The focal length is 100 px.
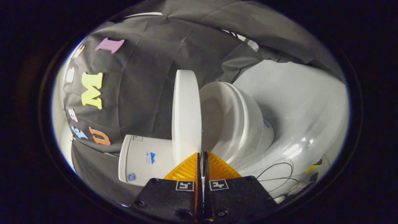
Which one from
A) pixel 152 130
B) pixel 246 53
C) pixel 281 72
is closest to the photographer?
pixel 281 72

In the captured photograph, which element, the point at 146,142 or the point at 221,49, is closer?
the point at 146,142

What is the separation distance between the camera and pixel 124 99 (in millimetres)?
713

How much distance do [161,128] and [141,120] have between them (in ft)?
0.873

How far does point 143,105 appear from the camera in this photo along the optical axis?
841mm

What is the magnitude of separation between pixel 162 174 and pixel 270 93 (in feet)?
2.736

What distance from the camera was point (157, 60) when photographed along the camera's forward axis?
25.99 inches

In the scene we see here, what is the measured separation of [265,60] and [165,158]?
106.7 cm

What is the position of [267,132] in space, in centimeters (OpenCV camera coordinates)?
(34.3, 11.5, 43.9)

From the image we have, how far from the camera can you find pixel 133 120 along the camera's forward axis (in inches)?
34.28

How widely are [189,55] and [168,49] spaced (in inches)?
7.89

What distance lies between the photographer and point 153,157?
1.407 ft

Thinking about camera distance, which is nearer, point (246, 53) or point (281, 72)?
point (281, 72)

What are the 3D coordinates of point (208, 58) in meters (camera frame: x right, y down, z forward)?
(0.056, -0.557, 0.770)

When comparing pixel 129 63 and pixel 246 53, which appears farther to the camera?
pixel 246 53

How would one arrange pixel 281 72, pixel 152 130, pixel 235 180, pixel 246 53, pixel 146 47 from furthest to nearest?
pixel 152 130
pixel 246 53
pixel 146 47
pixel 281 72
pixel 235 180

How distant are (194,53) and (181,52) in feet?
0.373

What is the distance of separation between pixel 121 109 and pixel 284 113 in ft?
4.294

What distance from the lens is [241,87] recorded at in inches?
32.78

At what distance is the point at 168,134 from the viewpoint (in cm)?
117.4

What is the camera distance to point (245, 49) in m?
0.631

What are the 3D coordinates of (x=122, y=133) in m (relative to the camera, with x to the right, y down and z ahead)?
(-0.937, 0.283, 0.879)

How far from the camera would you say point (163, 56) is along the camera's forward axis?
0.655m
